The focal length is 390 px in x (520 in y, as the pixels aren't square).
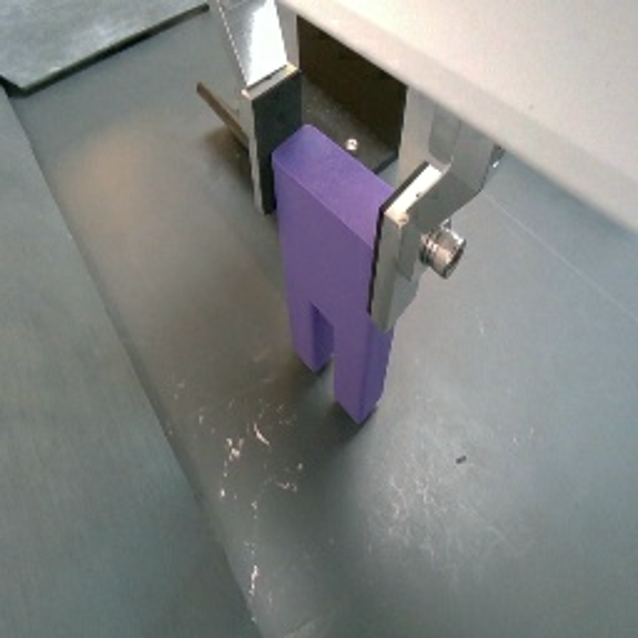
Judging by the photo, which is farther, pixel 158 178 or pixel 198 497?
pixel 158 178

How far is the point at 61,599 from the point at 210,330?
13.1 centimetres

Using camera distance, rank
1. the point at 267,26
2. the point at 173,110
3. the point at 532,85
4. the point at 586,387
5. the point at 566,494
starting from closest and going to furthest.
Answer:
the point at 532,85, the point at 267,26, the point at 566,494, the point at 586,387, the point at 173,110

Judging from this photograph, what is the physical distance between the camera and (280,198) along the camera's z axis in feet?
0.492

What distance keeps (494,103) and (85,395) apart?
192mm

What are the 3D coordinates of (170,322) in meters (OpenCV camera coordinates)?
(-0.089, 0.002, 0.244)

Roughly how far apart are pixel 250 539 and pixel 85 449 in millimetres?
80

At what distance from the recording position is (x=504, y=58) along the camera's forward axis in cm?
6.5

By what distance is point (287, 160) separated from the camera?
0.141m

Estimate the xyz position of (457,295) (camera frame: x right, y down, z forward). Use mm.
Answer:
(92, -11, 246)

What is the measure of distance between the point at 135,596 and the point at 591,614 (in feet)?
0.623

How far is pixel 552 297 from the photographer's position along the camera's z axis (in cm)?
24.2

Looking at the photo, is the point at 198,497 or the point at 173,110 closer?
the point at 198,497

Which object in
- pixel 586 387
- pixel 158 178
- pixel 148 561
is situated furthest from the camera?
pixel 158 178

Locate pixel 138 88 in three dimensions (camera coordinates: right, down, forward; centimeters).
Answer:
(-16.3, -16.2, 36.1)

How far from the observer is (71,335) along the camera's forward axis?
0.206 meters

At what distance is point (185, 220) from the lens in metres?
0.283

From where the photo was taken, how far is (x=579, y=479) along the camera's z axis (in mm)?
193

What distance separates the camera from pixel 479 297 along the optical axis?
24.4 cm

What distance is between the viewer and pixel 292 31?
397mm

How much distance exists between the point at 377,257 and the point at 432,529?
0.119 metres

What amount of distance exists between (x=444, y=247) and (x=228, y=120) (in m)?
0.217

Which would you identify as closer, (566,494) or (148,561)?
(148,561)
